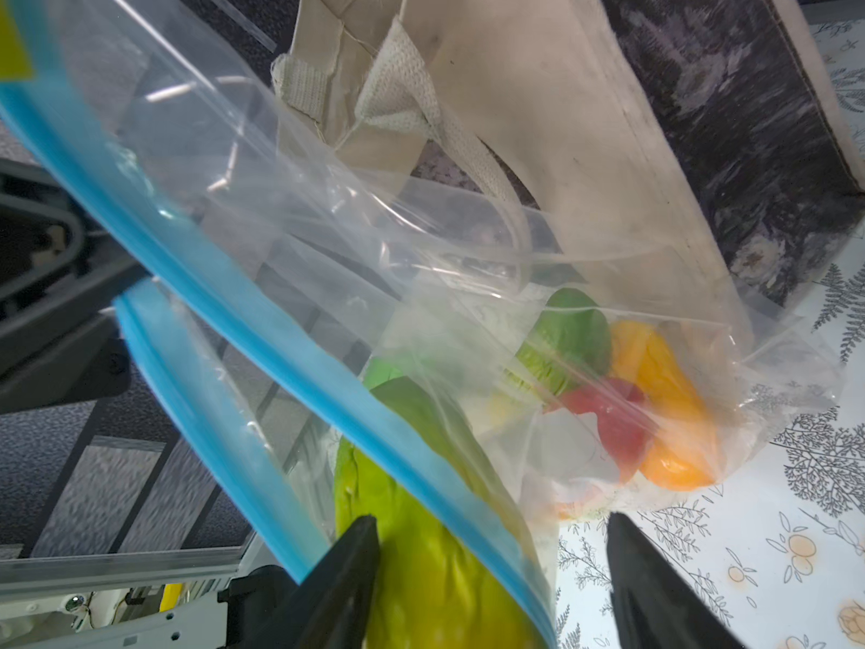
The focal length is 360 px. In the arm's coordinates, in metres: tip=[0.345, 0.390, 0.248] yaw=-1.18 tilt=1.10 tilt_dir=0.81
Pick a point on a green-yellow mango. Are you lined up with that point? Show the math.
Green-yellow mango: at (428, 561)
Going straight down, the gripper lands at: (488, 534)
Offset right in the picture ≈ -0.002 m
Offset up in the picture ≈ -0.006 m
Picture right, in the arm's axes = (cos(yaw), sin(yaw)) = (cos(-1.18), sin(-1.18)) = (0.381, -0.925)
Picture up, in the arm's axes = (-sin(yaw), cos(yaw)) = (0.925, 0.381)
Move = offset right × picture right + offset up × picture up = -0.002 × (0.381, -0.925) + (-0.006) × (0.925, 0.381) = (-0.006, 0.000) m
Goal = tip + move = (0.345, 0.390) + (-0.006, 0.000) = (0.339, 0.390) m
Distance to move = √((-0.006)² + 0.000²) = 0.006 m
Lined up (within 0.02 m)? 0.006 < 0.02, so yes
